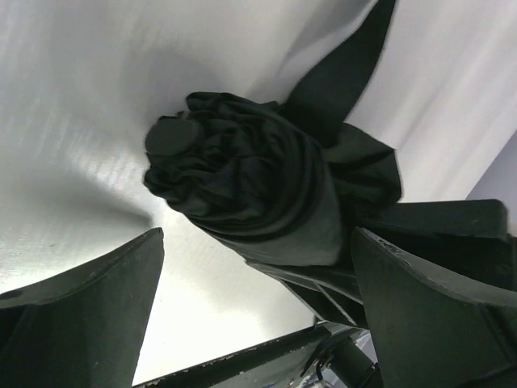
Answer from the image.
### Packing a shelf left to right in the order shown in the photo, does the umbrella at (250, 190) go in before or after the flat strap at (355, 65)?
before

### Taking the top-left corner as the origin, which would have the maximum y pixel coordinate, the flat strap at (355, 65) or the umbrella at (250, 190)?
the umbrella

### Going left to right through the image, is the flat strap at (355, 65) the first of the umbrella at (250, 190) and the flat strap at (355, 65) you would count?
no

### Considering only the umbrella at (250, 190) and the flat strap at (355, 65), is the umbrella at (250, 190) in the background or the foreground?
the foreground

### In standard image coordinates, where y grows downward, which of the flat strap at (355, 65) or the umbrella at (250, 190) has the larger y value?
the umbrella

